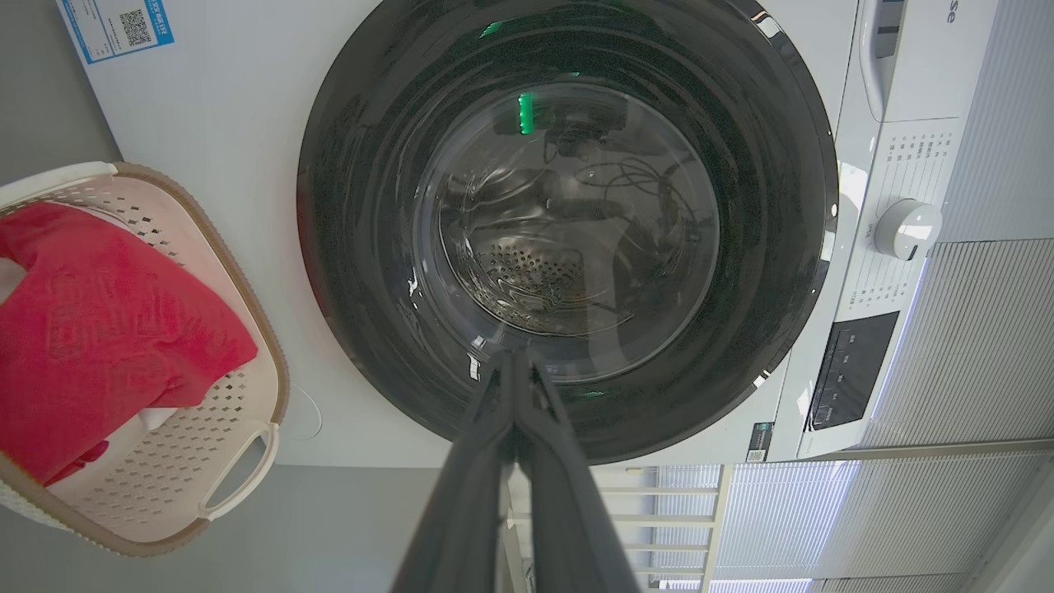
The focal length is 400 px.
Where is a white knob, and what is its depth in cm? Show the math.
Position in the image: (909, 223)
Edges: (898, 258), (917, 201)
Size in the image = sqrt((917 - 898)^2 + (258 - 201)^2) = 60 px
Physical size: about 4.8 cm
Distance = focal length * physical size / size in the image = 400 * 4.8 / 60 = 32.0 cm
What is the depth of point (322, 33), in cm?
31.1
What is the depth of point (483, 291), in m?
0.43
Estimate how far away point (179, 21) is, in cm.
31.7
